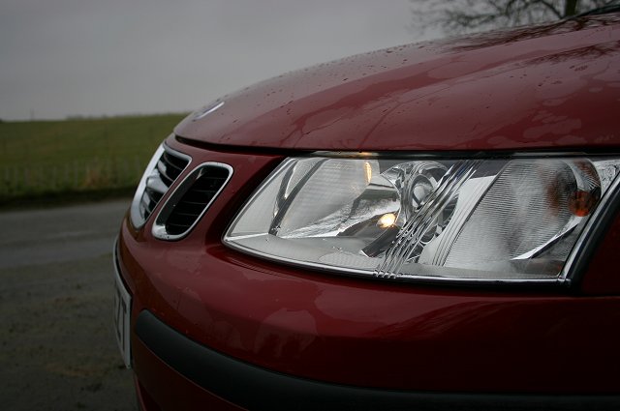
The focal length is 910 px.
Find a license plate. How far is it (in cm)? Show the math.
Location: (122, 317)
Edge pixels: (114, 262), (128, 367)
Size in the image = sqrt((128 - 114)^2 + (367 - 262)^2) = 106 px
Real size ≈ 16.8 cm
Distance = focal length * real size / size in the image = 910 * 16.8 / 106 = 144.2 cm
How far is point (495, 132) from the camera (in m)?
1.114
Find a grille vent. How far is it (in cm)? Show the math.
Location: (157, 182)
Edge pixels: (133, 223), (175, 151)
Size in the image = sqrt((175 - 133)^2 + (223 - 151)^2) = 83 px
Real size ≈ 14.5 cm
Distance = focal length * real size / size in the image = 910 * 14.5 / 83 = 159.0 cm
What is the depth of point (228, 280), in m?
1.182
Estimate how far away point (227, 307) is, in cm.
115.2
